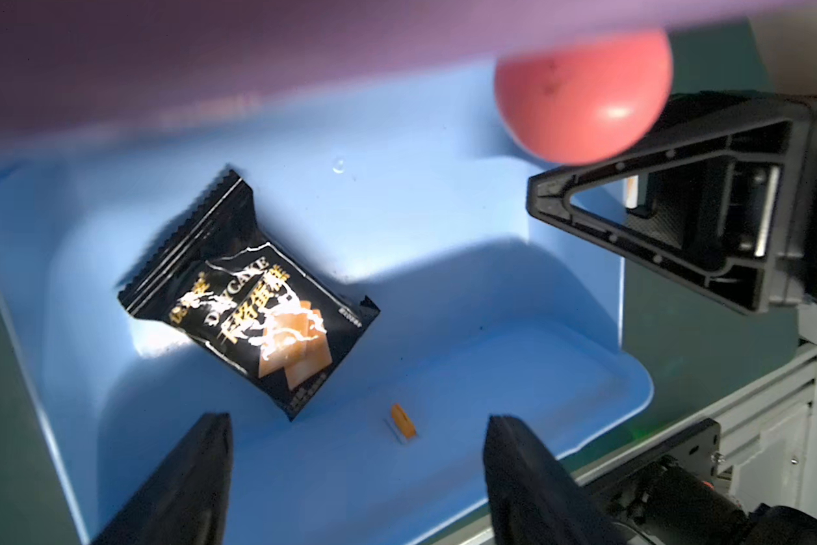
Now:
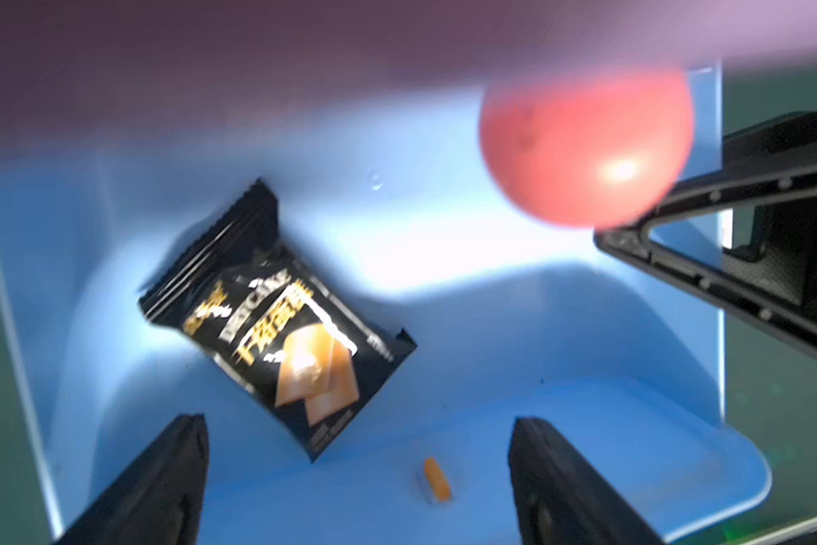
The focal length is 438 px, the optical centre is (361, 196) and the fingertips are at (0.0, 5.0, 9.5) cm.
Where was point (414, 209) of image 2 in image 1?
[375, 183]
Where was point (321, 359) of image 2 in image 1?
[298, 332]
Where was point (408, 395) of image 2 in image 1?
[374, 353]
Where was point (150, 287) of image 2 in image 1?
[129, 281]
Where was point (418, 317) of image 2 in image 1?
[381, 286]
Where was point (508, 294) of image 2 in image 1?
[456, 266]
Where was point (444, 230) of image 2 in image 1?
[403, 200]
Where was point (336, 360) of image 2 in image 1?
[311, 331]
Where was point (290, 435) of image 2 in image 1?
[272, 401]
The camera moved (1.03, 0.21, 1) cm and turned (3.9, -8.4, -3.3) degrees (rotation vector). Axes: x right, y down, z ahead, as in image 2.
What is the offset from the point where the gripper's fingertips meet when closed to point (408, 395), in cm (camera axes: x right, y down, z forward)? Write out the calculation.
Match in image 1: (374, 353)
Lens distortion: small
With the camera's turn undone = (374, 353) rotated by (-3.9, 8.4, 3.3) degrees = (430, 392)
Parallax in x = 430 - 408 = 22 px
Pixels from centre = 430 - 361 = 69 px
Depth = (focal length * move right - pixels from centre * move ahead) / parallax = (438 * 1.03 - 69 * 1) / 22 = (451.14 - 69) / 22 = 382.14 / 22 = 17.4 cm
Right of the camera ~ 1.9 cm
Down from the camera ~ 7.4 cm
From the fingertips = (right, down, depth) - fingertips = (1.9, 7.4, 17.4) - (0.0, 5.0, 9.5) = (1.9, 2.4, 7.9) cm
If I closed now, would that point be between the fingertips? no
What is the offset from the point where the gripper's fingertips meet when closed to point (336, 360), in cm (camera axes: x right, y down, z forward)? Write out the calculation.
Match in image 1: (311, 331)
Lens distortion: small
With the camera's turn undone = (311, 331) rotated by (-3.9, 8.4, 3.3) degrees = (366, 362)
Parallax in x = 366 - 336 = 30 px
Pixels from centre = 366 - 361 = 5 px
Depth = (focal length * move right - pixels from centre * move ahead) / parallax = (438 * 1.03 - 5 * 1) / 30 = (451.14 - 5) / 30 = 446.14 / 30 = 14.9 cm
Right of the camera ~ -0.8 cm
Down from the camera ~ 5.2 cm
From the fingertips = (right, down, depth) - fingertips = (-0.8, 5.2, 14.9) - (0.0, 5.0, 9.5) = (-0.8, 0.2, 5.4) cm
If I closed now, would that point be between the fingertips? no
